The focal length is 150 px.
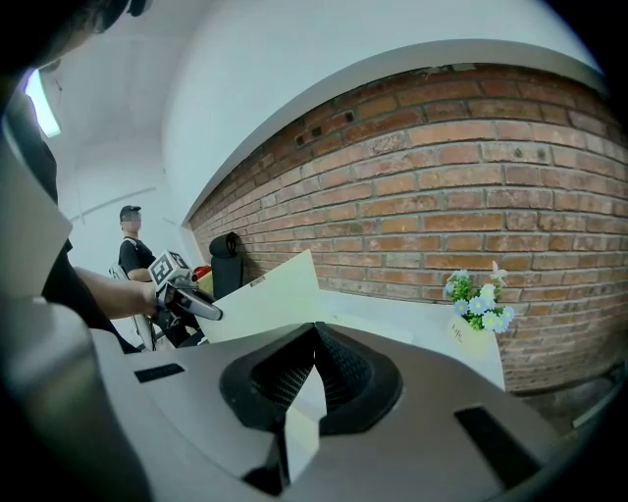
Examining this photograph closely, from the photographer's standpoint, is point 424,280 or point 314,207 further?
point 314,207

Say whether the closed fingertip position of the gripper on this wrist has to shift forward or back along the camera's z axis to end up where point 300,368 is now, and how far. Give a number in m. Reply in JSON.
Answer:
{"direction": "back", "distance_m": 0.021}

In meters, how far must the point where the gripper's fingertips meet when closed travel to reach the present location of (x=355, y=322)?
0.427

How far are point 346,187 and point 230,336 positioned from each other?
1.693 ft

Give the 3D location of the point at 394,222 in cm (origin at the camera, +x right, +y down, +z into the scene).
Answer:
(23.9, -8.5, 41.2)

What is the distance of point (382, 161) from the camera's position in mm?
365

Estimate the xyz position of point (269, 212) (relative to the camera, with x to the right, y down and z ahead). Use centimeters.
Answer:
(-23.1, -19.1, 71.3)

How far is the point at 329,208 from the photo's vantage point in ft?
1.714

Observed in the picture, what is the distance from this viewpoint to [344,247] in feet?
1.788

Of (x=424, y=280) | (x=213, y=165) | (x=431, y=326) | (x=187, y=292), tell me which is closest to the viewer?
(x=187, y=292)

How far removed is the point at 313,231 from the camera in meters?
0.602

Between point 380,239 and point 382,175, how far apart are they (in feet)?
0.656

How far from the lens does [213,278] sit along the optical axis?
111.8 cm

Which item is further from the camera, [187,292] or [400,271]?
[400,271]

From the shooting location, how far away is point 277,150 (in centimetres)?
54.4

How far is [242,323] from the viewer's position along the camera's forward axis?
10.34 inches

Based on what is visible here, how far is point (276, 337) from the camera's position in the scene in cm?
8.1

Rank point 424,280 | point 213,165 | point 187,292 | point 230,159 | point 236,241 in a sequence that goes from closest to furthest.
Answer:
point 187,292
point 424,280
point 230,159
point 213,165
point 236,241

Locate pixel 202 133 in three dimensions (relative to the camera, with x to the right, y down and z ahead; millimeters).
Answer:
(-623, -644, 573)

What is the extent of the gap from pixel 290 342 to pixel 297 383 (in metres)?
0.035

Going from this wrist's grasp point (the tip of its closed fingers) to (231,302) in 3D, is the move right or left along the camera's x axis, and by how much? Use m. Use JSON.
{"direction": "left", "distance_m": 0.161}

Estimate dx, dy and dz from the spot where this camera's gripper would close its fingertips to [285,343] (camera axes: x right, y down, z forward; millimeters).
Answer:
(-10, 0, -32)

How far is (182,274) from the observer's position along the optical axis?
0.849 ft

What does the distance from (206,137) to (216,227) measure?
0.821 meters

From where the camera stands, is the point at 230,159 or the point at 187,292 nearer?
the point at 187,292

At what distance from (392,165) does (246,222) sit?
32.26 inches

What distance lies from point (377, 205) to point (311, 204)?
0.247 metres
